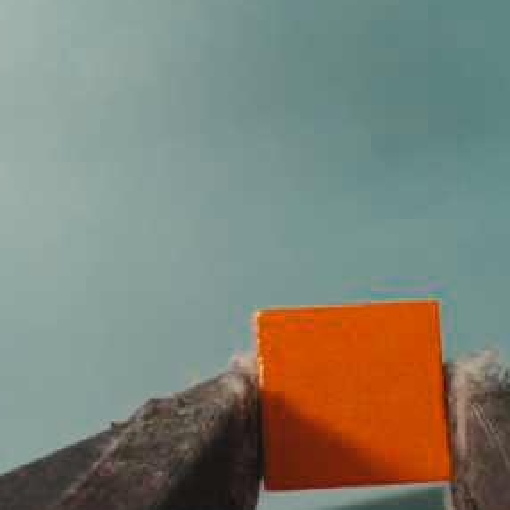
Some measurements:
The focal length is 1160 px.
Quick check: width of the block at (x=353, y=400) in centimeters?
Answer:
About 2.5 cm
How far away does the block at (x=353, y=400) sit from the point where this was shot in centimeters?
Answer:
About 15.7 cm
